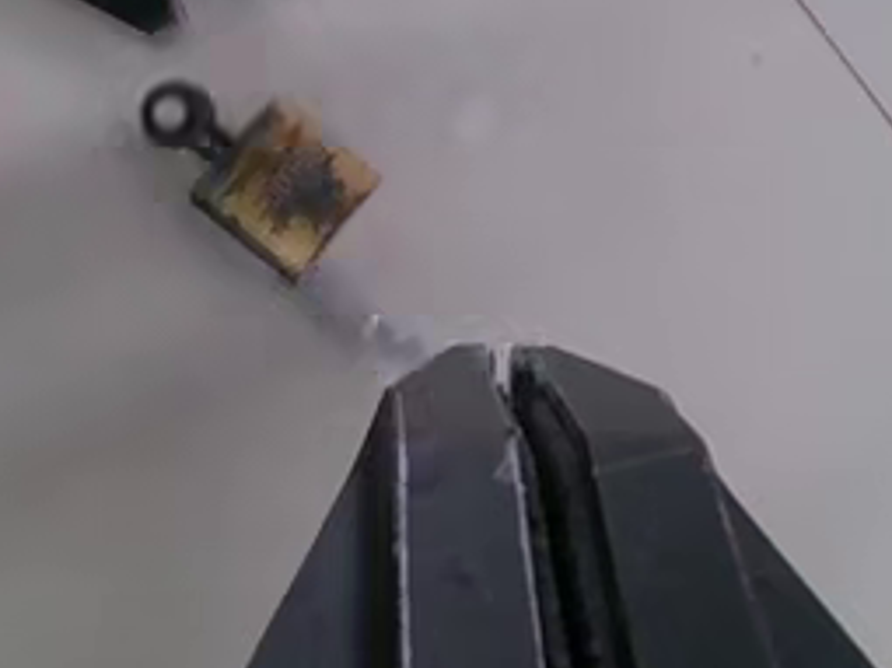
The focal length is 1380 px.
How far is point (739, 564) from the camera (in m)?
0.069
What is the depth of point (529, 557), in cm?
7.0
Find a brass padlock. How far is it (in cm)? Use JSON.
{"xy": [278, 183], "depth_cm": 22.5}
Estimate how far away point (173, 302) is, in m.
0.210
